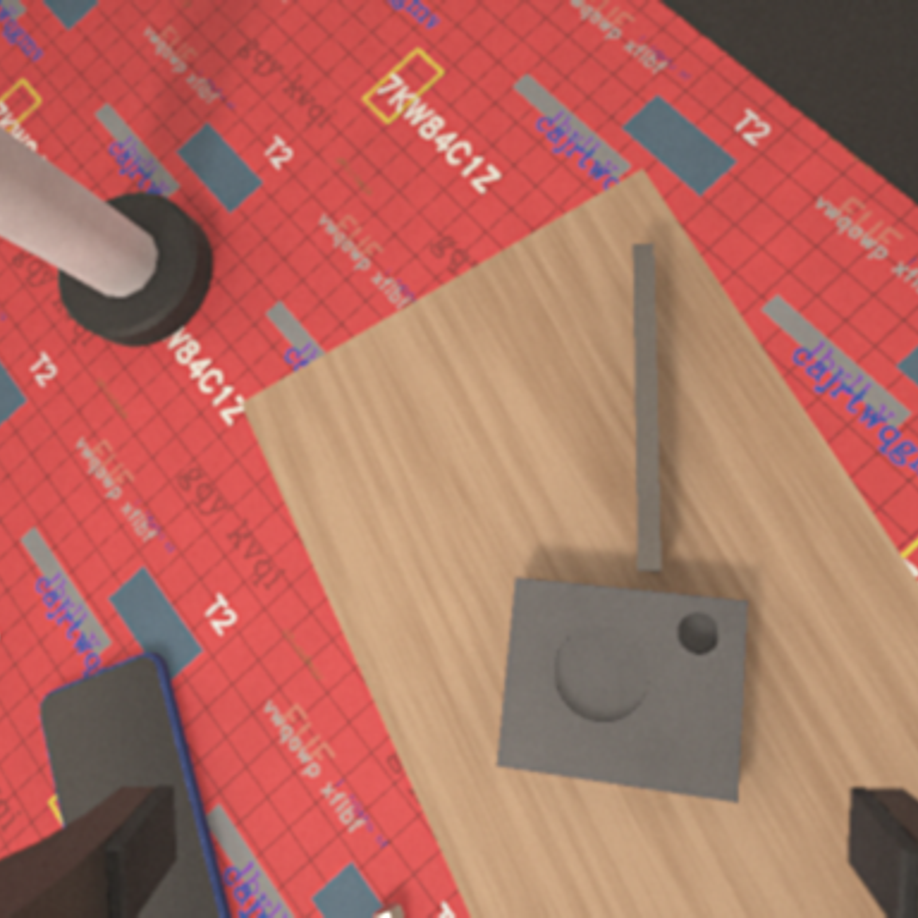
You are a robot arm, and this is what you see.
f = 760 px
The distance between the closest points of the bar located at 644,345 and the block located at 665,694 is 9 mm.
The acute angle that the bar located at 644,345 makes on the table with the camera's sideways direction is 88°.
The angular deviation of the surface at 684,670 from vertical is 90°.
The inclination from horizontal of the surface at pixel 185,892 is 0°.
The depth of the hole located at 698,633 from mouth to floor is 11 mm.
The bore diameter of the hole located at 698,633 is 19 mm.
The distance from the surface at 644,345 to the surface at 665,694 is 163 mm.
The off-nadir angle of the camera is 17°.
